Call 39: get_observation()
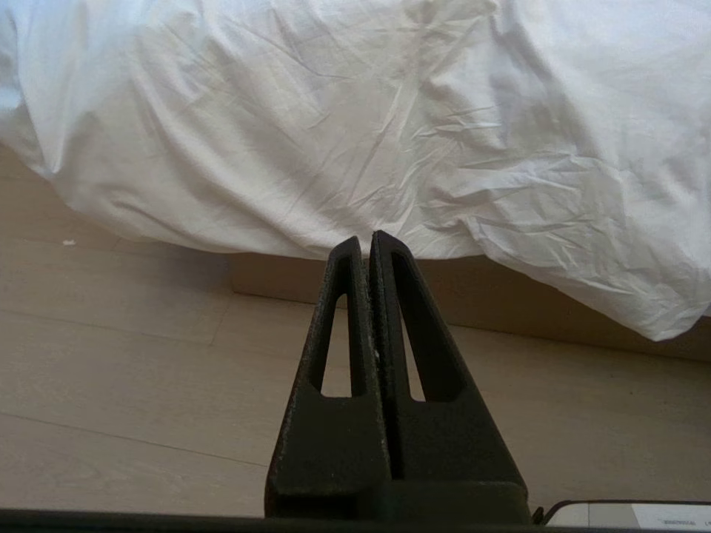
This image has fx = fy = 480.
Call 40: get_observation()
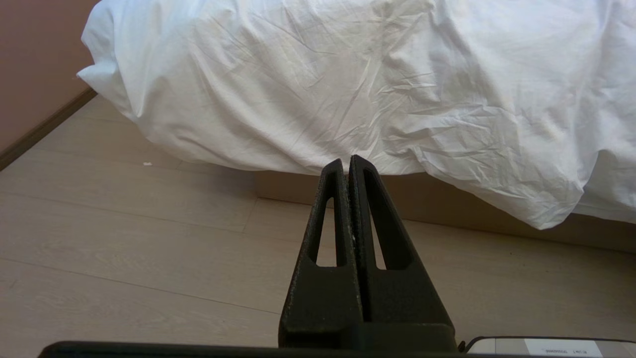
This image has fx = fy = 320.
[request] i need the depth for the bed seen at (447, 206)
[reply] 0.864 m
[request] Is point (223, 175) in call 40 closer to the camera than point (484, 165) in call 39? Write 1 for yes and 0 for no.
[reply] 0
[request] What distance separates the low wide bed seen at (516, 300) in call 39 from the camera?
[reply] 0.869 m
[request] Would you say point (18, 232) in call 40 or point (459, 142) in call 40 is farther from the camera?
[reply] Point (18, 232) in call 40
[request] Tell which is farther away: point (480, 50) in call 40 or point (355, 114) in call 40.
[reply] Point (355, 114) in call 40
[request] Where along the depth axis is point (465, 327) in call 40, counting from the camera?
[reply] 0.734 m
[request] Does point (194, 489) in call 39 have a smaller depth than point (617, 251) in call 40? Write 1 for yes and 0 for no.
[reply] 1
